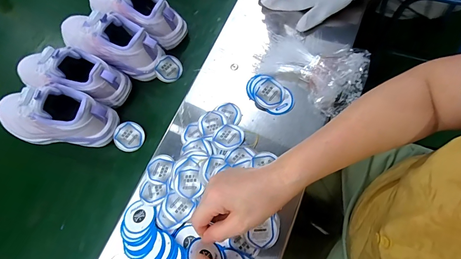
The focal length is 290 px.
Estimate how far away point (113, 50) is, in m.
0.474
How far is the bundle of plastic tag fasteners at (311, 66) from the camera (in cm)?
48.7
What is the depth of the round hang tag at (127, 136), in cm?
49.6
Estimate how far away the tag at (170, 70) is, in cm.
53.0
